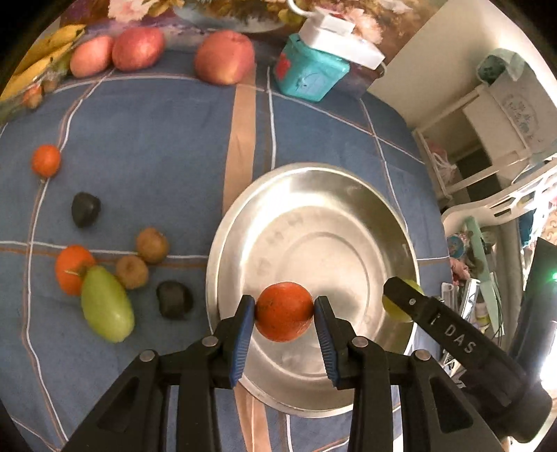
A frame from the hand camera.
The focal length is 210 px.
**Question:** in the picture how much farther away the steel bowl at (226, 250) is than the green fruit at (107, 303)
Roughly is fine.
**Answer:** 2 inches

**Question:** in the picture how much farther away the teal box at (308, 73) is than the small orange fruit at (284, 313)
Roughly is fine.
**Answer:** 4 inches

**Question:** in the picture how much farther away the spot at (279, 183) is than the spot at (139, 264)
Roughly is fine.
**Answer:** 2 inches

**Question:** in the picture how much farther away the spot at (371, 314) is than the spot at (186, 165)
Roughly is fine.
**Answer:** 2 inches

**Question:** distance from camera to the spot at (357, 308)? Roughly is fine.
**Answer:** 8 inches

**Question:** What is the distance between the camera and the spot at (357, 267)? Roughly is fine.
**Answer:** 9 inches

